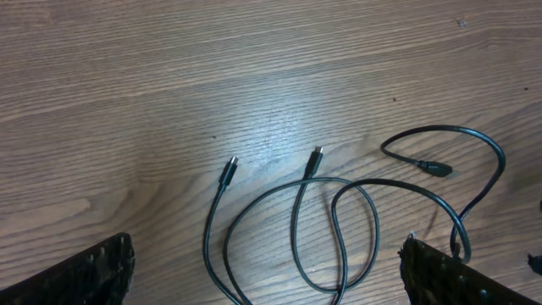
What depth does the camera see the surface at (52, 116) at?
Maybe 25.9 centimeters.

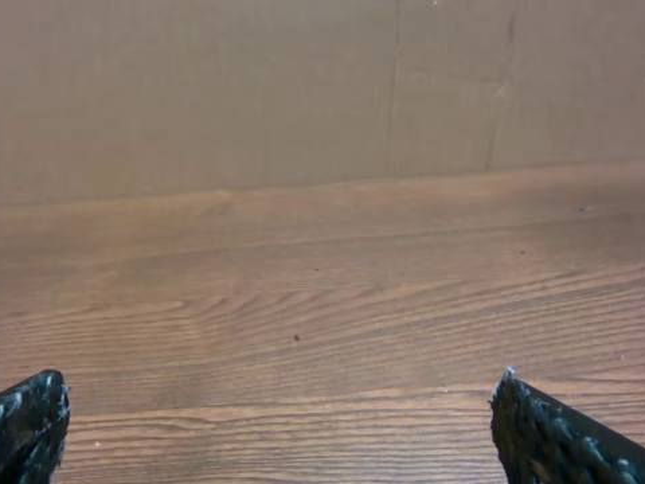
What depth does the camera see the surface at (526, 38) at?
Maybe 56.4 centimeters.

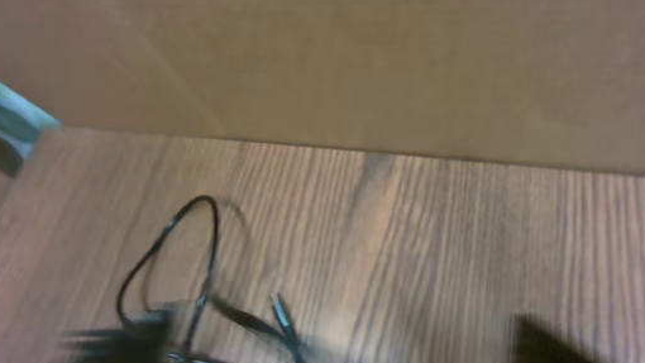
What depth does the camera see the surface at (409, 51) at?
Maybe 24.1 centimeters.

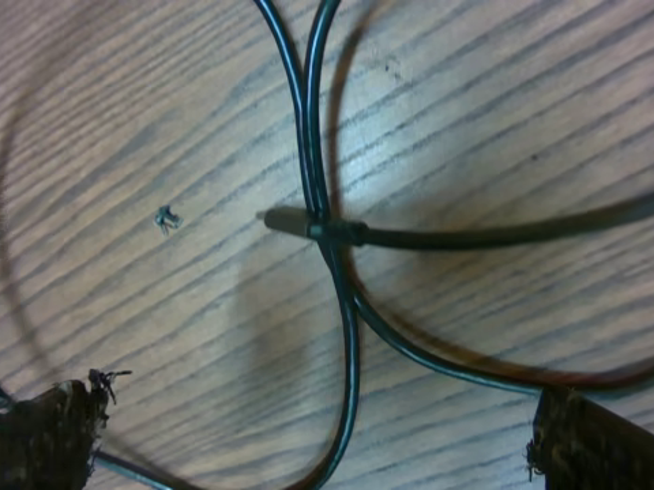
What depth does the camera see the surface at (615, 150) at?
Maybe 13.7 centimeters.

